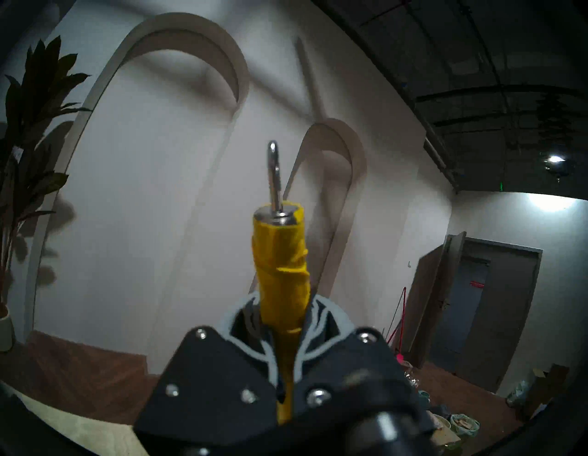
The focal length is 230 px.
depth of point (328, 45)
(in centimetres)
167.8 cm
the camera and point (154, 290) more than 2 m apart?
Nope
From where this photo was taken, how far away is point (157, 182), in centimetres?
132.3 cm
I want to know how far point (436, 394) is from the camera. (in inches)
83.0 in
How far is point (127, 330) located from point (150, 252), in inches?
21.3 in
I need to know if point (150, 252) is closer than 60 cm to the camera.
Nope
